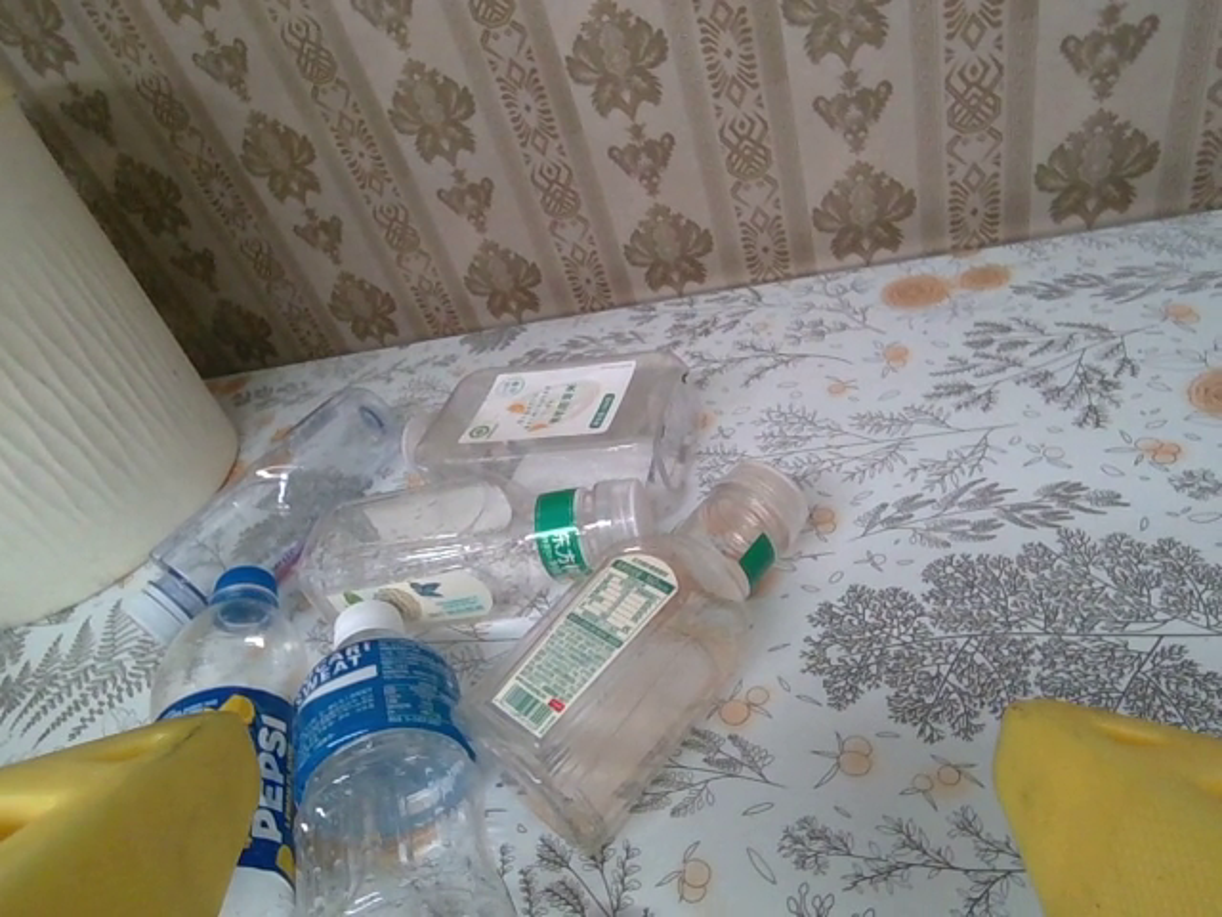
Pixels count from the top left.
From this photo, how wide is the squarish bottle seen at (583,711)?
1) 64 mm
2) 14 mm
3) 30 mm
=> 1)
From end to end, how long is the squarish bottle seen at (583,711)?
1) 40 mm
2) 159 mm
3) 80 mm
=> 2)
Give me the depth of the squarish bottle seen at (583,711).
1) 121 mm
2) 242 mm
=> 2)
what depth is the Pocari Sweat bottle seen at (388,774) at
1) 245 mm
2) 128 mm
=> 1)
